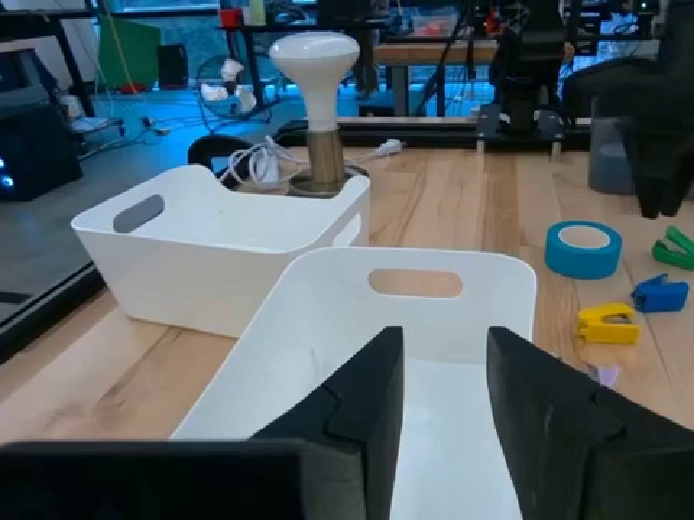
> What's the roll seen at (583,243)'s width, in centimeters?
5.9 cm
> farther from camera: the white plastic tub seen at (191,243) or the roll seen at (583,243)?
the roll
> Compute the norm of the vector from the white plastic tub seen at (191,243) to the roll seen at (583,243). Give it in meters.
0.301 m
